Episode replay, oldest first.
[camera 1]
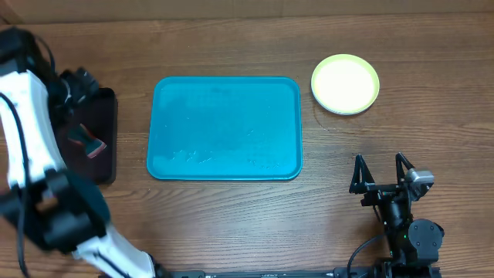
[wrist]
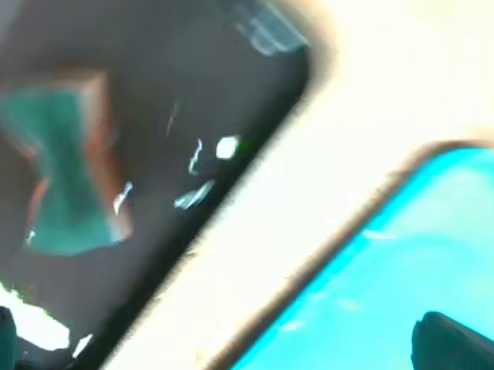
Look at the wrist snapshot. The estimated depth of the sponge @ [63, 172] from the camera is 0.22 metres.
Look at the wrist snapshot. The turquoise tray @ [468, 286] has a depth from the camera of 0.32 metres.
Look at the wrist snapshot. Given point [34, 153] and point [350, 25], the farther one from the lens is point [350, 25].
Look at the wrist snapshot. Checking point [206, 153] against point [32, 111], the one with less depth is point [32, 111].
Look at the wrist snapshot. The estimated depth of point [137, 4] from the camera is 0.22 metres.
